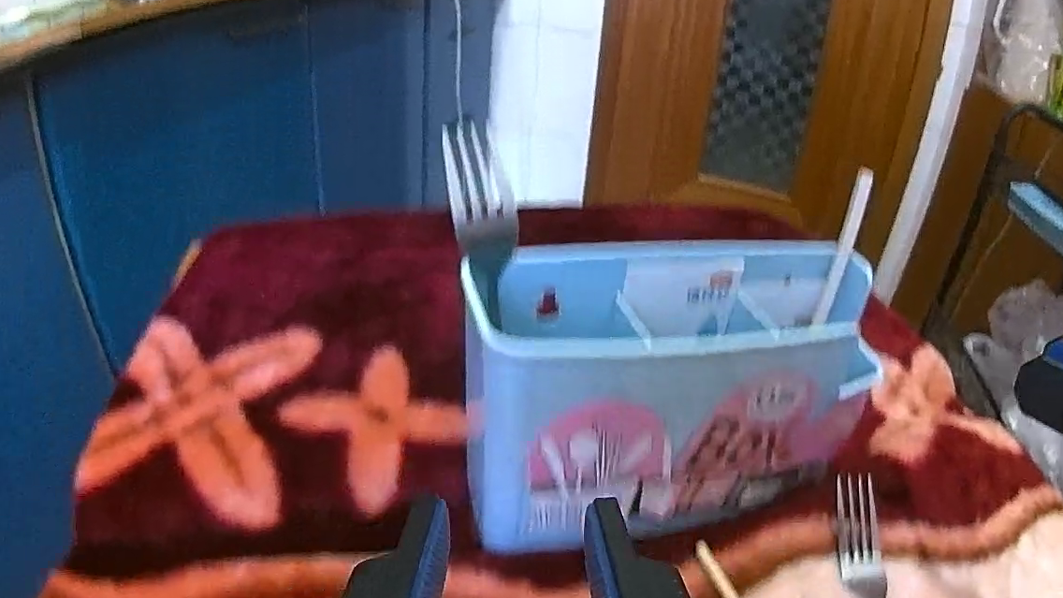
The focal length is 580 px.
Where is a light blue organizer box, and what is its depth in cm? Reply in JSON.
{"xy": [583, 403], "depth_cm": 18.5}
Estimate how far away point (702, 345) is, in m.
0.180
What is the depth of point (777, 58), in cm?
113.9
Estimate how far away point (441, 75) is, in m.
1.157
